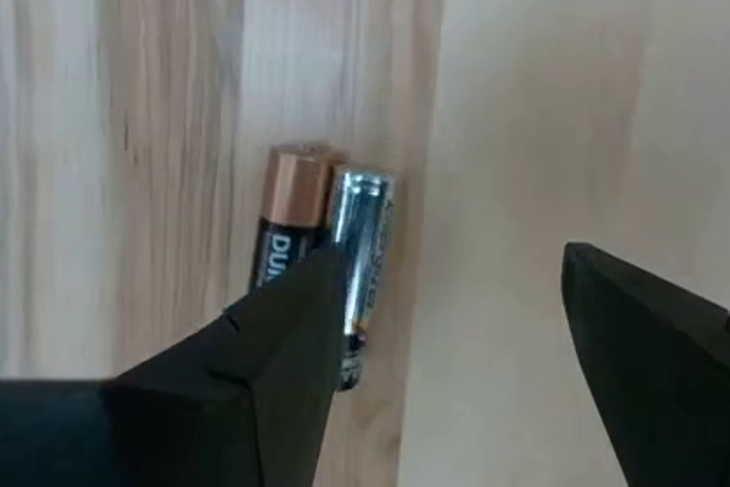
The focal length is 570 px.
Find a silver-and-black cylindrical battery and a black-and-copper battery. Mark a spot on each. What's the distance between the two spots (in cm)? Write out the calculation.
Silver-and-black cylindrical battery: at (361, 204), depth ~ 11.5 cm
Black-and-copper battery: at (298, 172), depth ~ 11.8 cm
Gap across the image ~ 1.5 cm
Depth gap = 11.8 - 11.5 = 0.3 cm
Total distance = sqrt(gap across the image**2 + depth gap**2) = sqrt(1.5**2 + 0.3**2) = 1.5 cm
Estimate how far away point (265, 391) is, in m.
0.068
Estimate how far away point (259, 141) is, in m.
0.124
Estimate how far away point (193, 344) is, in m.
0.068
